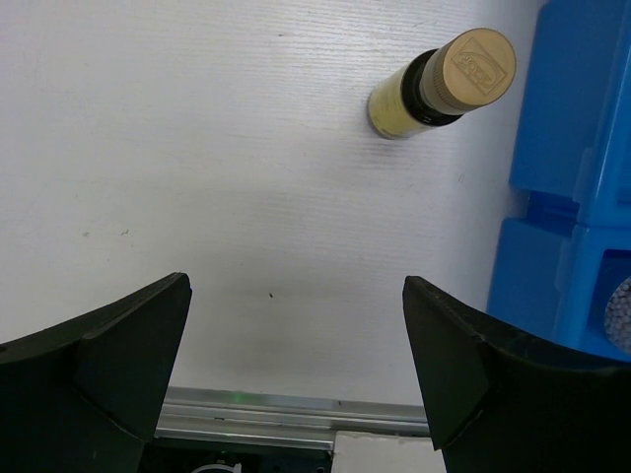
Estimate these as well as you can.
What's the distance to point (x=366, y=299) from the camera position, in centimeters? 32.3 cm
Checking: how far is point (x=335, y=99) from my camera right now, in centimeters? 28.8 cm
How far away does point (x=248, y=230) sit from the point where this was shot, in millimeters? 311 mm
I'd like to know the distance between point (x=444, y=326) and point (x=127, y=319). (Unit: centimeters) 8.4 cm
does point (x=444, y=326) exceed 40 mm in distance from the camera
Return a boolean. True
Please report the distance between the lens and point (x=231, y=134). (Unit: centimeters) 29.5 cm
